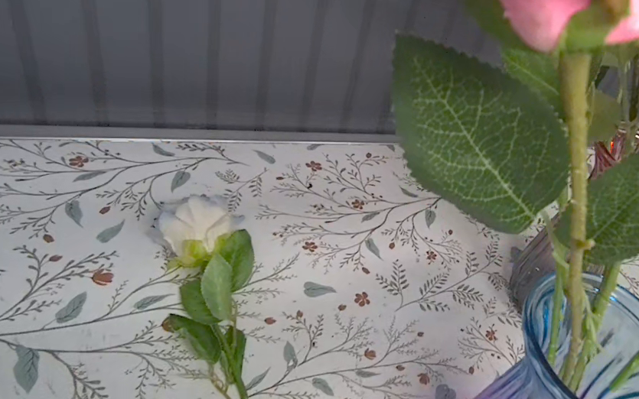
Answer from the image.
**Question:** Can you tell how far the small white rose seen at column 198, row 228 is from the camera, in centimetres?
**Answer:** About 50.7 centimetres.

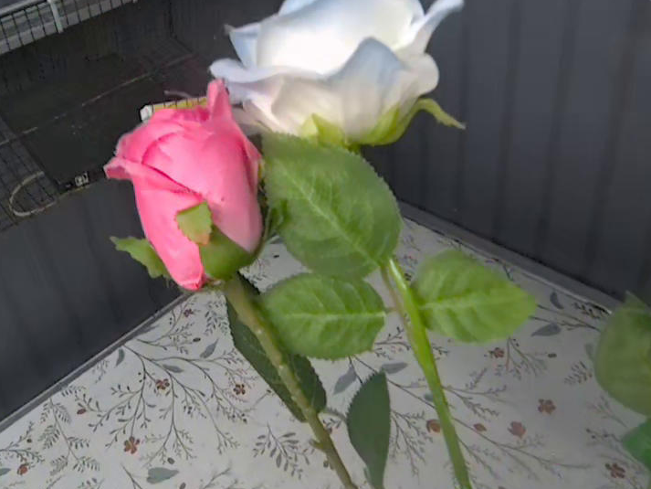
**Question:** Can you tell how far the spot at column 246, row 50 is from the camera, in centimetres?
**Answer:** About 19.9 centimetres.

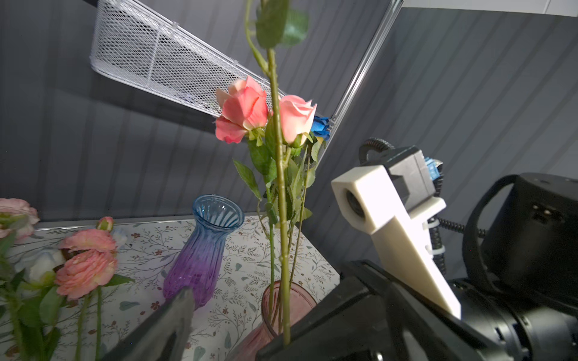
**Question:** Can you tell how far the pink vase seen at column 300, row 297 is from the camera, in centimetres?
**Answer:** About 32.6 centimetres.

